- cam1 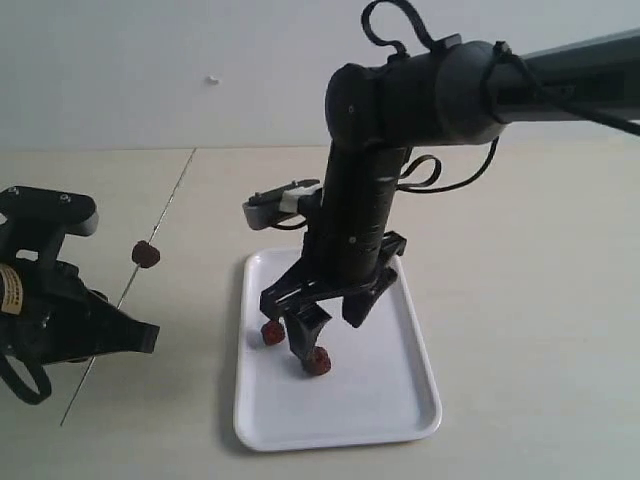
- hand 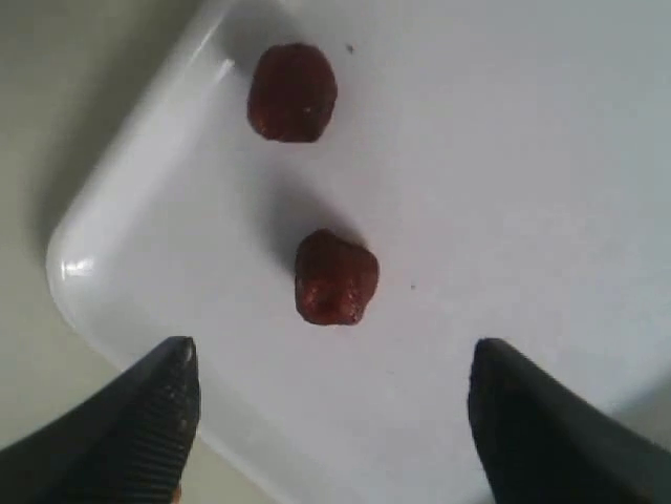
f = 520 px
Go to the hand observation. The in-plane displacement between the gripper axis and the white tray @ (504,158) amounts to 5.0 centimetres to the right and 3.9 centimetres up.
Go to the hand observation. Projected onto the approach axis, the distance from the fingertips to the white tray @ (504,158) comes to 4.7 centimetres.
